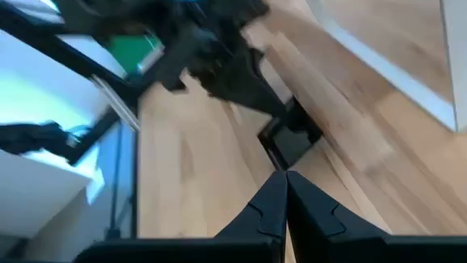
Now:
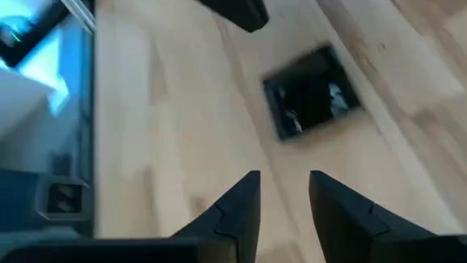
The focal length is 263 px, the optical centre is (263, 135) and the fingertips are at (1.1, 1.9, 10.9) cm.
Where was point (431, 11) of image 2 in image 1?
[366, 98]
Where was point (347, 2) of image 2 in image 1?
[315, 97]
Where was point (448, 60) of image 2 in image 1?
[381, 130]
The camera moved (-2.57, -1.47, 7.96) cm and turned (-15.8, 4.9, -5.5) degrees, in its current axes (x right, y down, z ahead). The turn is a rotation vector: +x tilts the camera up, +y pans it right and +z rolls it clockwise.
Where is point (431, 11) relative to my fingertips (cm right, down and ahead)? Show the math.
Same point in image 1: (366, 98)
Lens distortion: small
Corrected for the turn = (366, 98) rotated by (15.8, -4.9, 5.5) degrees = (354, 31)
Shift in x = 354 − 431 = -77 px
Pixels from centre = 354 − 263 = 91 px
Depth = (focal length × move right − pixels from centre × move ahead) ÷ shift = (263 × (-2.57) − 91 × 7.96) ÷ (-77) = (-675.91 − 724.36) ÷ (-77) = -1400.27 ÷ (-77) = 18.2 cm
Right of the camera = (x − centre x) × depth ÷ focal length = (431 − 263) × 18.2 ÷ 263 = 11.6 cm
Down from the camera = (y − centre y) × depth ÷ focal length = (11 − 135) × 18.2 ÷ 263 = -8.6 cm
From the fingertips = (right, down, depth) − fingertips = (11.6, -8.6, 18.2) − (1.1, 1.9, 10.9) = (10.5, -10.5, 7.3) cm
Between the fingers? no
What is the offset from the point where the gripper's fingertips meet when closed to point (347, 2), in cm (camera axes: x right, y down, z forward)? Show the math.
Same point in image 1: (315, 97)
Lens distortion: small
Corrected for the turn = (315, 97) rotated by (15.8, -4.9, 5.5) degrees = (302, 24)
Shift in x = 302 − 347 = -45 px
Pixels from centre = 302 − 263 = 39 px
Depth = (focal length × move right − pixels from centre × move ahead) ÷ shift = (263 × (-2.57) − 39 × 7.96) ÷ (-45) = (-675.91 − 310.44) ÷ (-45) = -986.35 ÷ (-45) = 21.9 cm
Right of the camera = (x − centre x) × depth ÷ focal length = (347 − 263) × 21.9 ÷ 263 = 7.0 cm
Down from the camera = (y − centre y) × depth ÷ focal length = (2 − 135) × 21.9 ÷ 263 = -11.1 cm
From the fingertips = (right, down, depth) − fingertips = (7.0, -11.1, 21.9) − (1.1, 1.9, 10.9) = (5.9, -13.0, 11.0) cm
Between the fingers? no
